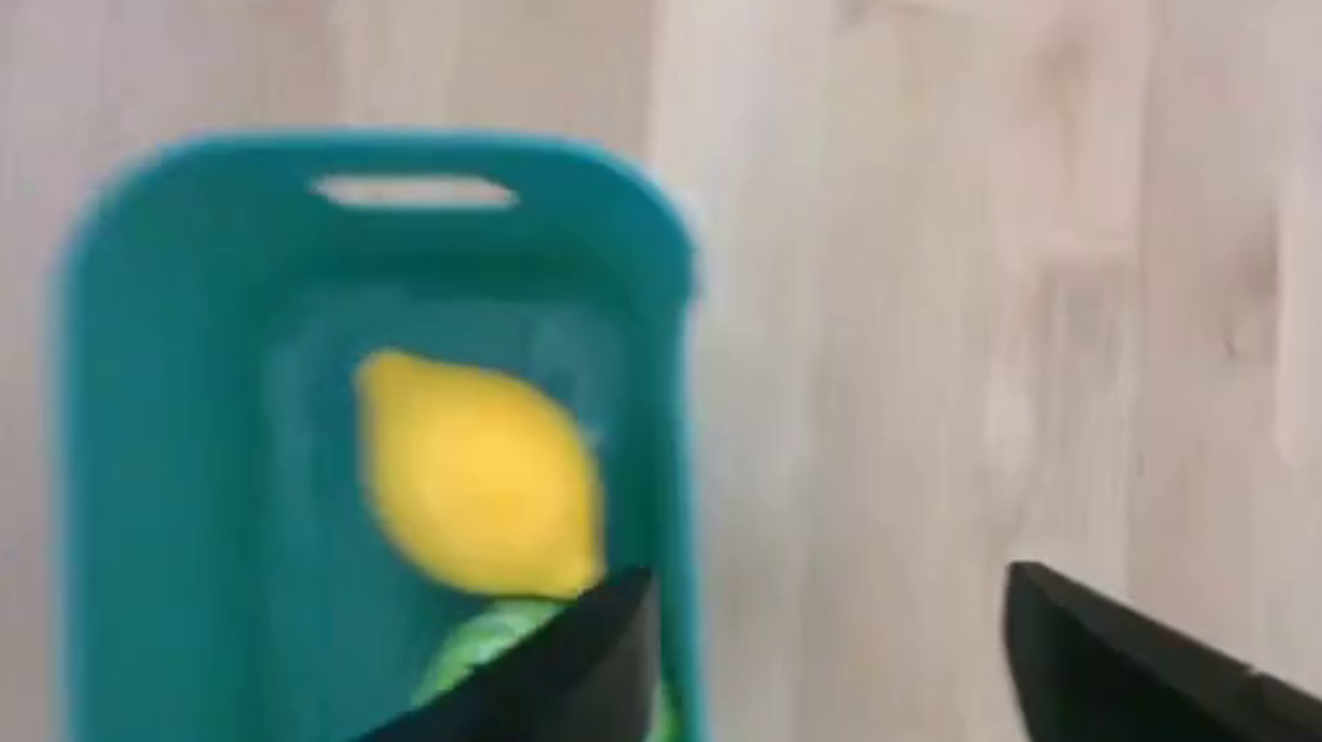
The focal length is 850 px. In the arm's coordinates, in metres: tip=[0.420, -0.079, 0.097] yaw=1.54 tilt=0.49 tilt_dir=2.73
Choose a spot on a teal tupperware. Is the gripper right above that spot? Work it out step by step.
Teal tupperware: pixel (256, 623)
Spot straight below the gripper: (710, 565)
Gap right in the image ~ -0.104 m
Gap up in the image ~ -0.012 m
Image right, in the arm's axes = (cos(yaw), sin(yaw)) = (cos(1.54), sin(1.54)) = (0.031, 1.000)
Image up, in the arm's axes = (-sin(yaw), cos(yaw)) = (-1.000, 0.031)
Move = gap right * image right + gap up * image up = -0.104 * (0.031, 1.000) + (-0.012) * (-1.000, 0.031) = (0.009, -0.104) m
Goal = tip + move = (0.420, -0.079) + (0.009, -0.104) = (0.429, -0.183) m
Length of the move = sqrt(0.009**2 + (-0.104)**2) = 0.104 m
Lined up (within 0.02 m)? 0.104 >= 0.02, so no
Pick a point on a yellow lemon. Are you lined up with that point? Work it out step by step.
Yellow lemon: pixel (480, 477)
Spot straight below the gripper: (710, 565)
Gap right in the image ~ -0.052 m
Gap up in the image ~ 0.018 m
Image right, in the arm's axes = (cos(yaw), sin(yaw)) = (cos(1.54), sin(1.54)) = (0.031, 1.000)
Image up, in the arm's axes = (-sin(yaw), cos(yaw)) = (-1.000, 0.031)
Move = gap right * image right + gap up * image up = -0.052 * (0.031, 1.000) + 0.018 * (-1.000, 0.031) = (-0.020, -0.051) m
Goal = tip + move = (0.420, -0.079) + (-0.020, -0.051) = (0.400, -0.130) m
Length of the move = sqrt((-0.020)**2 + (-0.051)**2) = 0.055 m
Lined up (within 0.02 m)? 0.055 >= 0.02, so no
